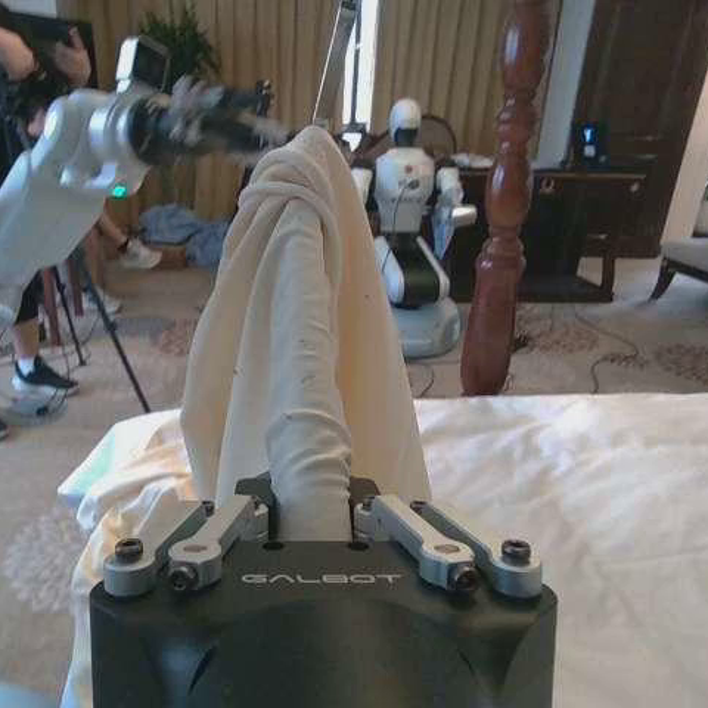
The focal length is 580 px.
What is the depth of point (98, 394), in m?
2.352
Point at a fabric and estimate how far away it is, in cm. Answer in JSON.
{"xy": [626, 487], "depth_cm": 77.7}
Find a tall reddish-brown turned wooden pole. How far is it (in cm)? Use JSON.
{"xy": [488, 339], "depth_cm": 113.0}
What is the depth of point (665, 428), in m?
0.915
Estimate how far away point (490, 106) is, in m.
5.010
